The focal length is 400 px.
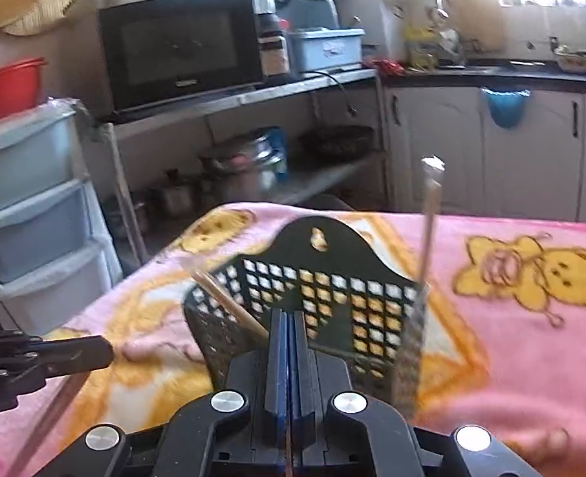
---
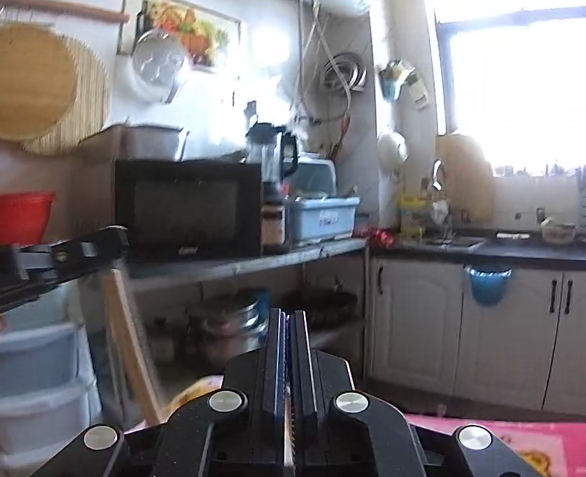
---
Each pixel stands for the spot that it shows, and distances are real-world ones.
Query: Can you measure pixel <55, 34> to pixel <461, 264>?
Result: 1658 mm.
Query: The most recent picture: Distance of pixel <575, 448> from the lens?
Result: 450 mm.
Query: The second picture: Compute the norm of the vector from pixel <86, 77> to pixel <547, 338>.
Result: 1850 mm.
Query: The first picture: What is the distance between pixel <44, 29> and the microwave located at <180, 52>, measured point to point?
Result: 486 mm.
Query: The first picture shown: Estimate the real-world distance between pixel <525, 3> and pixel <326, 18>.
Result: 1008 mm.
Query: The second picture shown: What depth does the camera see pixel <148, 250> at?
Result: 912 mm.
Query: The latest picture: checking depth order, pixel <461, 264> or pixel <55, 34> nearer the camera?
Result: Pixel <55, 34>.
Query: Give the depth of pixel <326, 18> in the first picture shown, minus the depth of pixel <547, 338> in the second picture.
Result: 261 mm.
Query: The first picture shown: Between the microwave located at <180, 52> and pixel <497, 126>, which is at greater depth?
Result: Pixel <497, 126>.
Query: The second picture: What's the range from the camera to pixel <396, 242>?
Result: 1670 mm.
